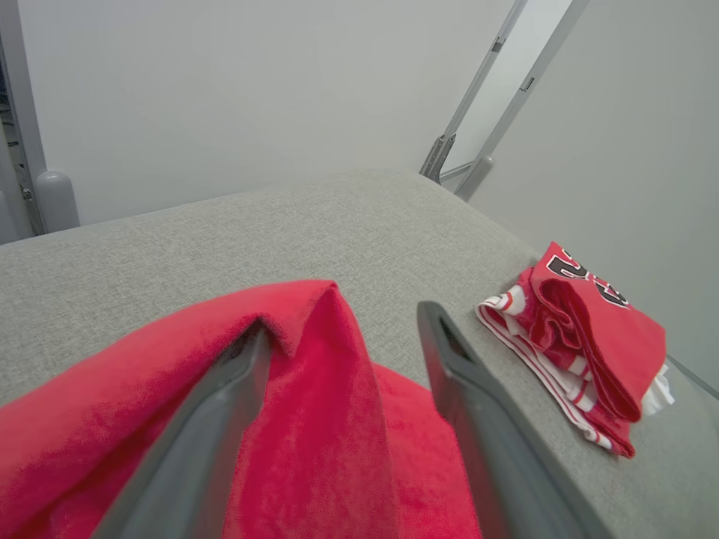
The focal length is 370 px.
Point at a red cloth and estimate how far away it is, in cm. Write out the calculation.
Pixel: (580, 319)
Opposite edges: (519, 283), (647, 388)
Size in pixels = √((647 - 519)² + (388 - 283)²) = 166 px
Physical size ≈ 11.3 cm
Distance from the camera = focal length · physical size / size in pixels = 370 · 11.3 / 166 = 25.2 cm
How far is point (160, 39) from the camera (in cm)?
43.4
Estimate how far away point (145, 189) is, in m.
0.571
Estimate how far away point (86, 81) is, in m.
0.411
